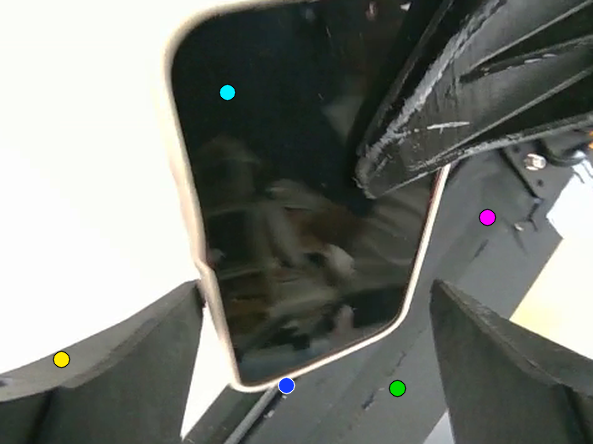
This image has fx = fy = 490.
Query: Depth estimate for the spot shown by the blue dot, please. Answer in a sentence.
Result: The z-distance from the camera to the spot shown by the blue dot is 339 millimetres.
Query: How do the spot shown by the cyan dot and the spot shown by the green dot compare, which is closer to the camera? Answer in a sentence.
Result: Of the spot shown by the cyan dot and the spot shown by the green dot, the camera is closer to the spot shown by the cyan dot.
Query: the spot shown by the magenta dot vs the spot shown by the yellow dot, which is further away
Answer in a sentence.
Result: Ranking the spot shown by the magenta dot and the spot shown by the yellow dot by depth, the farther comes out as the spot shown by the magenta dot.
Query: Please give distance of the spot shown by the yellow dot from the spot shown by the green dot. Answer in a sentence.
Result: In the real scene, the spot shown by the yellow dot and the spot shown by the green dot are separated by 321 millimetres, point to point.
